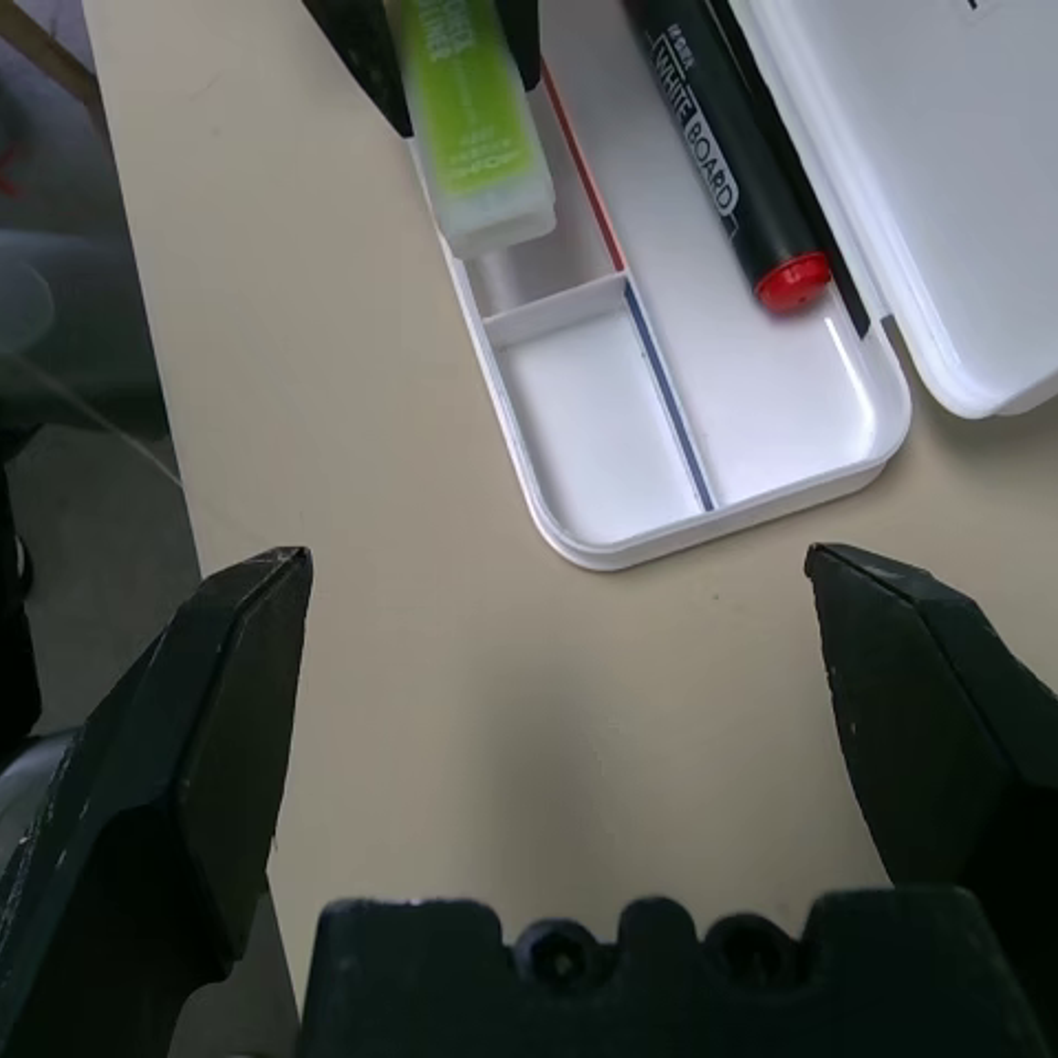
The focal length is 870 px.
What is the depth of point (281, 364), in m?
0.225
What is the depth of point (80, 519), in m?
1.080
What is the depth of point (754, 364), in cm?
20.4
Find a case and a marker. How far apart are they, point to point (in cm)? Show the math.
Case: at (1003, 153), depth ≈ 16.1 cm
Marker: at (779, 252), depth ≈ 19.8 cm
Difference across the image ≈ 3.1 cm
Depth difference = 19.8 - 16.1 = 3.7 cm
Distance = sqrt(difference across the image^2 + depth difference^2) = sqrt(3.1^2 + 3.7^2) = 4.8 cm
